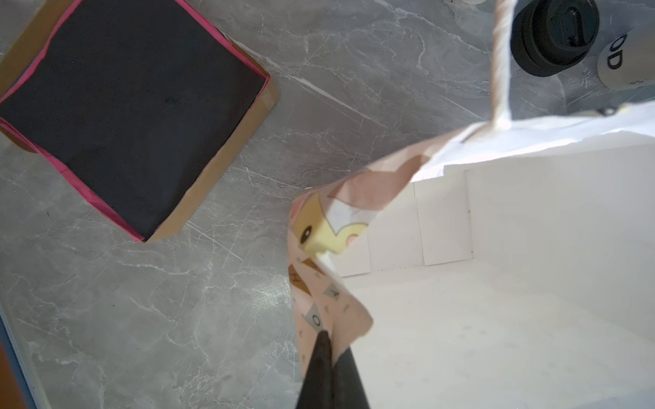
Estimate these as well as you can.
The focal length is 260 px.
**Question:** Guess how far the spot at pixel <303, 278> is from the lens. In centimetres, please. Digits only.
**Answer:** 11.8

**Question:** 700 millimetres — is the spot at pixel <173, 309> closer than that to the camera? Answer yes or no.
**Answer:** Yes.

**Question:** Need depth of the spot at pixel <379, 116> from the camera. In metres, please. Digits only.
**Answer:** 0.328

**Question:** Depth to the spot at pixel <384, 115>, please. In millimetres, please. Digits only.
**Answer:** 329

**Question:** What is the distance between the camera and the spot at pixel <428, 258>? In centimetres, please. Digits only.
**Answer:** 33.1

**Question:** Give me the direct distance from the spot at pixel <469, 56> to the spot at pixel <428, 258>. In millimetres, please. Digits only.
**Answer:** 248

